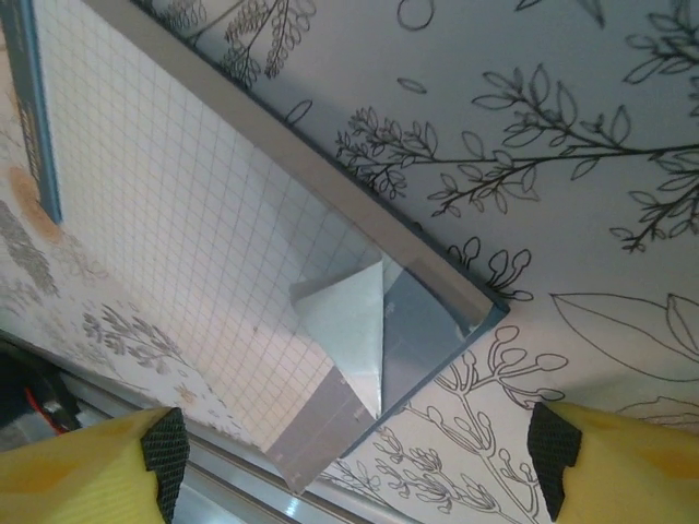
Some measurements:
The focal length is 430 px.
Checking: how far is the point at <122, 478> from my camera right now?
Roughly 7.0 centimeters.
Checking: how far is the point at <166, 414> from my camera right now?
Roughly 8.6 centimeters.
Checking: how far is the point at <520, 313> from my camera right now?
Roughly 8.2 centimeters.
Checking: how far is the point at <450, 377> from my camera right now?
Roughly 10.0 centimeters.
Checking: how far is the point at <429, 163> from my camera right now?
Roughly 7.9 centimeters.
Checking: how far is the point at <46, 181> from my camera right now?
Roughly 15.0 centimeters.
